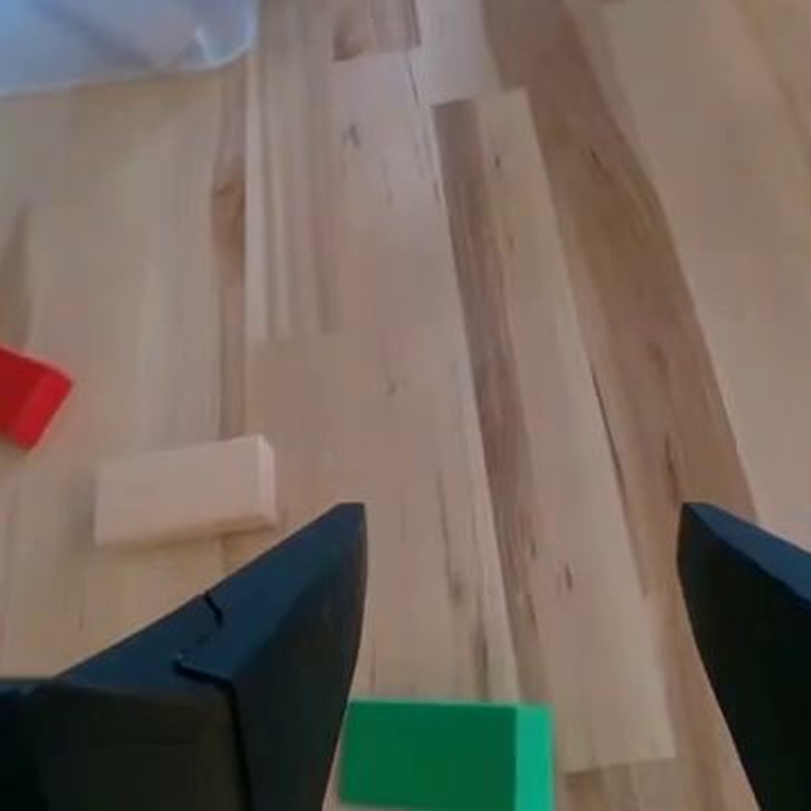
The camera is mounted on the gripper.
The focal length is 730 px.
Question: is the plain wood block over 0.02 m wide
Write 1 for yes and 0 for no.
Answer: 1

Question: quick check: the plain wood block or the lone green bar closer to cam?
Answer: The nearer one is the lone green bar.

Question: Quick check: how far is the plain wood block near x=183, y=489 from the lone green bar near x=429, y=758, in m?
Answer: I'd say 0.122 m.

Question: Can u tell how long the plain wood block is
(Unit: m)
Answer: I'd guess 0.064 m.

